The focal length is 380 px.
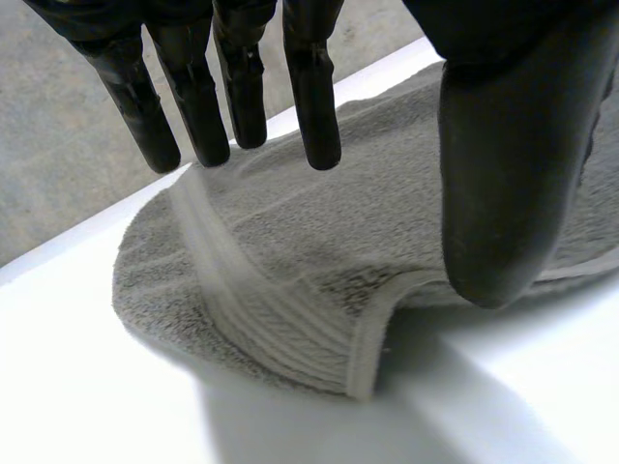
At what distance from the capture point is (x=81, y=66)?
584 millimetres

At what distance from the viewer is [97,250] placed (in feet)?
1.539

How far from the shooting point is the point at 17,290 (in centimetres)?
46.3

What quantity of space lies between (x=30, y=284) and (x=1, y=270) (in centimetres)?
19.6

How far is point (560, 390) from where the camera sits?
0.155 meters

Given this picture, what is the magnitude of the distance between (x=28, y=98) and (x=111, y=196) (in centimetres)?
18.4

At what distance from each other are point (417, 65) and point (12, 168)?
65.7 centimetres

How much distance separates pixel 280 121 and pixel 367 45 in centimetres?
26.8

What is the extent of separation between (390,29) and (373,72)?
15.7cm

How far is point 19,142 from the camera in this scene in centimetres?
58.0

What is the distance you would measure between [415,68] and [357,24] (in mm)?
238

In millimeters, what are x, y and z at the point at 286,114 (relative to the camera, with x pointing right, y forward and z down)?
(-44, 703, -224)

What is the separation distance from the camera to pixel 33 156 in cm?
59.1

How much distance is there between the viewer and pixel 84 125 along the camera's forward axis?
0.609m

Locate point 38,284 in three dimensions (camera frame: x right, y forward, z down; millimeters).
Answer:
(-327, 452, 60)

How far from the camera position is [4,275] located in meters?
0.559

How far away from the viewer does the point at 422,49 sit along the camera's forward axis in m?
0.700

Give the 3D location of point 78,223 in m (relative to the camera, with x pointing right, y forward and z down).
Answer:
(-0.396, 0.644, -0.020)

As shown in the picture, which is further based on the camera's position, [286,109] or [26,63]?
[286,109]
